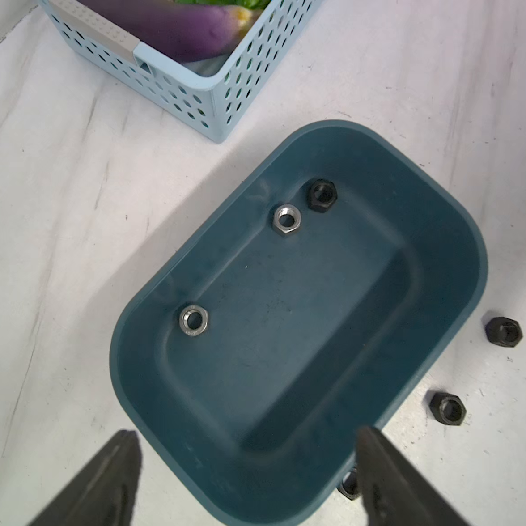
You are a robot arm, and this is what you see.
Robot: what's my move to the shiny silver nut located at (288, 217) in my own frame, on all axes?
0.048 m to the right, 0.006 m up, 0.193 m forward.
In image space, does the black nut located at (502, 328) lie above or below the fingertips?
Above.
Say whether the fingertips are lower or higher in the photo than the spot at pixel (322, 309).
Lower.
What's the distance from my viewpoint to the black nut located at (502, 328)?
0.246 m.
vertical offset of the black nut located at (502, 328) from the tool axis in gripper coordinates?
0.064 m down.
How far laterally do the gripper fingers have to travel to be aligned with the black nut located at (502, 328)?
0.219 m to the right.
